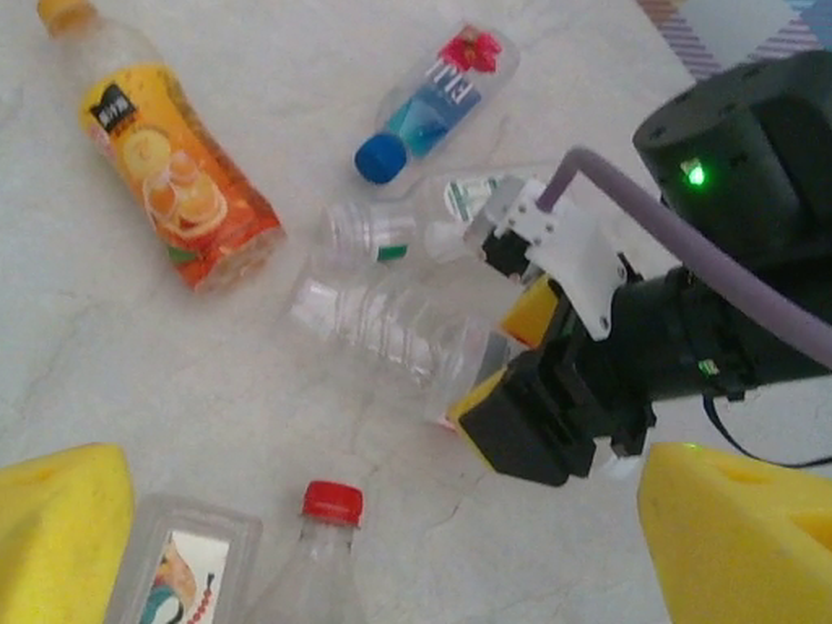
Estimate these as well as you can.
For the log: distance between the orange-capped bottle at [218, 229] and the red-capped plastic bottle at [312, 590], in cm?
Roughly 18.6 centimetres in a straight line.

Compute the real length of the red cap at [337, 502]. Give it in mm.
Estimated 28 millimetres.

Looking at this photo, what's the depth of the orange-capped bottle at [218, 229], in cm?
33.6 centimetres or so.

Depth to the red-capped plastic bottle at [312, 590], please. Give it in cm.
31.0 centimetres from the camera.

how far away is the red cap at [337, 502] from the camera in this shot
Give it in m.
It's 0.312 metres away.

